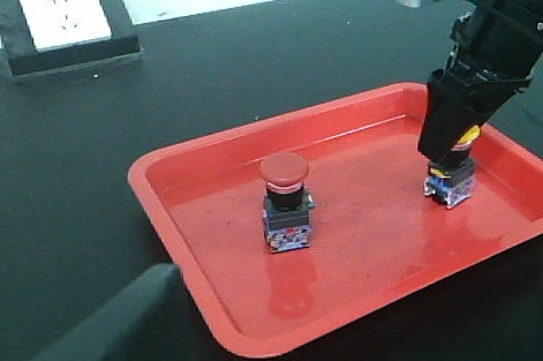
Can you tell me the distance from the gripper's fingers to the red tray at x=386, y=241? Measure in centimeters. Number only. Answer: 43.1
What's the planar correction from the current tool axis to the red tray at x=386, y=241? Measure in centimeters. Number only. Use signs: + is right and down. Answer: 2.0, 20.8
